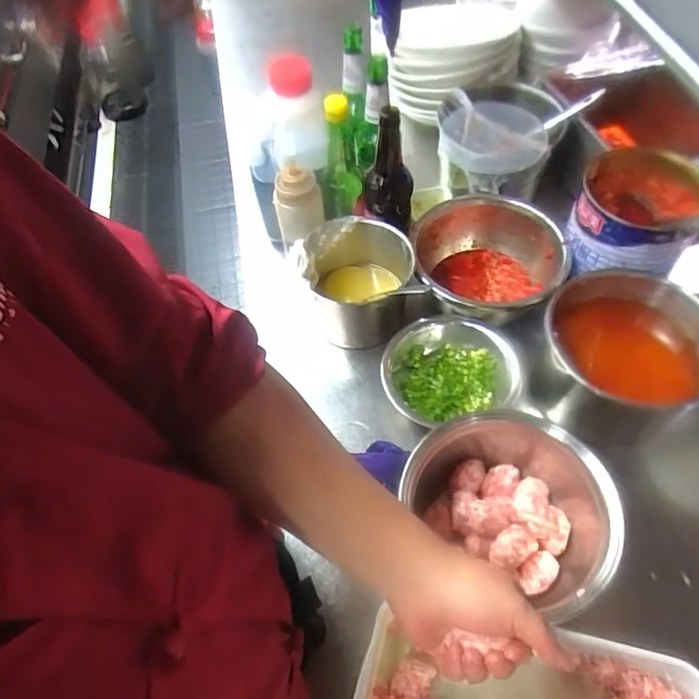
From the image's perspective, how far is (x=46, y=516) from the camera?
20.8 cm

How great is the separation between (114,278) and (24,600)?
15.9 cm

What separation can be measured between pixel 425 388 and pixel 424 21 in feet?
2.769

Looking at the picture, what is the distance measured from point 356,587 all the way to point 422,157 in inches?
30.29

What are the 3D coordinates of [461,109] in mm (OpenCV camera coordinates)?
(179, -373, 855)

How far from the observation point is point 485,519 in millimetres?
545

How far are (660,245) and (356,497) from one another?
19.63 inches

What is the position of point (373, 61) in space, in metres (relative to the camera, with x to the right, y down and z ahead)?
(0.032, -0.363, 0.698)

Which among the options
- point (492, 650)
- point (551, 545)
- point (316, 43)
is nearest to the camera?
point (492, 650)

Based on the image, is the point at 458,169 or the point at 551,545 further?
the point at 458,169

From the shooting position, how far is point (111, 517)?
0.779 ft

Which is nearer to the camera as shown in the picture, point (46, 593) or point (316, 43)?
point (46, 593)

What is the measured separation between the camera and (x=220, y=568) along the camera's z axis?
0.974ft

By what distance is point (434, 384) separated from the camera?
0.702 meters

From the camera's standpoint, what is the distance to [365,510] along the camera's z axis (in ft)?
1.228

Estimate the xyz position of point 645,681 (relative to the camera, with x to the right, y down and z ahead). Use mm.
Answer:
(276, 311, 460)

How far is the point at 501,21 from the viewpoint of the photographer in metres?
1.036

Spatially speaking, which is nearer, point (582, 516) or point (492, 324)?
point (582, 516)

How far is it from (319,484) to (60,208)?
0.752 feet

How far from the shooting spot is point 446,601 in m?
0.365

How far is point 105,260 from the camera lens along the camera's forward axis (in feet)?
0.927

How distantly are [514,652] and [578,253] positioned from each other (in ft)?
1.694

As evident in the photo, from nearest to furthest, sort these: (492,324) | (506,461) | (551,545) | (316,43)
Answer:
(551,545), (506,461), (492,324), (316,43)
